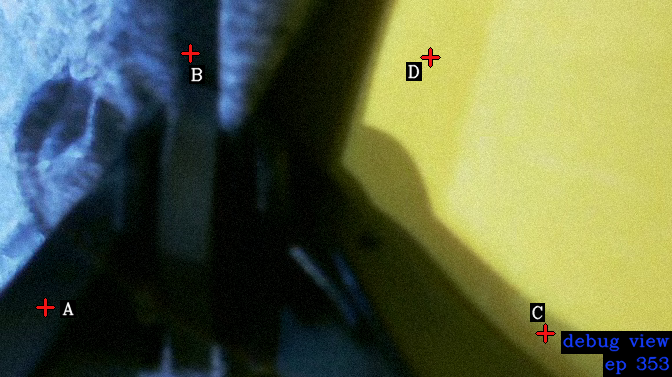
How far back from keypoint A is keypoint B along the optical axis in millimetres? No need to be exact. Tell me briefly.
Just about 34 millimeters.

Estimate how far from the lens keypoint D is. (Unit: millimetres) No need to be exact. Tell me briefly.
94 millimeters from the camera.

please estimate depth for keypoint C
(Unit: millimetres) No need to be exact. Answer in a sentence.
Its depth is about 93 millimeters.

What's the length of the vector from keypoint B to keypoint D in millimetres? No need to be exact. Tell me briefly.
About 39 millimeters, straight-line.

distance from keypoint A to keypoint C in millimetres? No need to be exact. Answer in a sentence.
My estimate is 67 millimeters.

